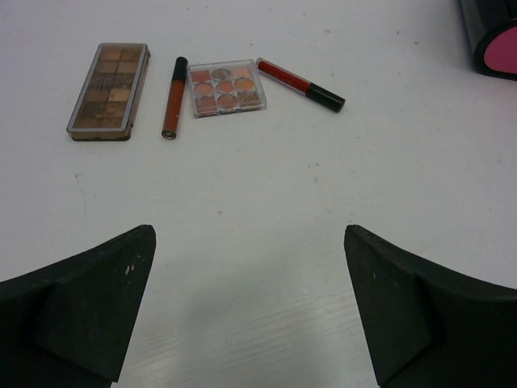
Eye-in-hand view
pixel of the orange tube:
173,98
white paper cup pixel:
not visible
